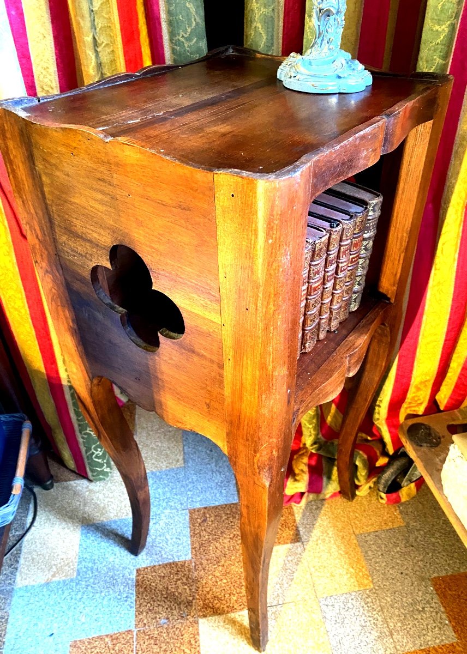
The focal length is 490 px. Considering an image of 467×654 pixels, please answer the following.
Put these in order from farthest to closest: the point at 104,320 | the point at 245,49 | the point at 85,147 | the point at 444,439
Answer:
the point at 444,439, the point at 245,49, the point at 104,320, the point at 85,147

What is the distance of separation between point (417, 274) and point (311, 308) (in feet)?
1.46

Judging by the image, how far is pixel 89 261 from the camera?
70 cm

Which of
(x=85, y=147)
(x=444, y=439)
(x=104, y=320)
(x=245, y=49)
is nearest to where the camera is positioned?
(x=85, y=147)

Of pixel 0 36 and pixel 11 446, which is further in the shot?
pixel 11 446

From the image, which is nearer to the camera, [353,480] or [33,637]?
[33,637]

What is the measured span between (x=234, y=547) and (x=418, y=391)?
605mm

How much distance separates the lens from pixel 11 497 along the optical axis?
1.05 m

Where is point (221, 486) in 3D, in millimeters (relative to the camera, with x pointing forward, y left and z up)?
(1376, 33, -445)

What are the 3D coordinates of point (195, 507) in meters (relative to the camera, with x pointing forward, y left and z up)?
(1.33, 0.10, -0.48)

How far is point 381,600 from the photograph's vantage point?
1.11 metres

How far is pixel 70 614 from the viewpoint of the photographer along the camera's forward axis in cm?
111

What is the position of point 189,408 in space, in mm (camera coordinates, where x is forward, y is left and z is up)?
(730, 65, -120)

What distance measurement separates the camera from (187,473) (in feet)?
4.65

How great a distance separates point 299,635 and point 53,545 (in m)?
0.63

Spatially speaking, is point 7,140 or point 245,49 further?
point 245,49

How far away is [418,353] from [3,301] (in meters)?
0.99

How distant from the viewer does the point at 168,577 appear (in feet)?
3.85

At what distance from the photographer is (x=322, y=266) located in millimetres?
723

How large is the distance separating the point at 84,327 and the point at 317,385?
383 millimetres

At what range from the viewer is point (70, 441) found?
1.37m

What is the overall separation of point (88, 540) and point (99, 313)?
77cm

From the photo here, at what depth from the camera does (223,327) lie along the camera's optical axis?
1.91ft
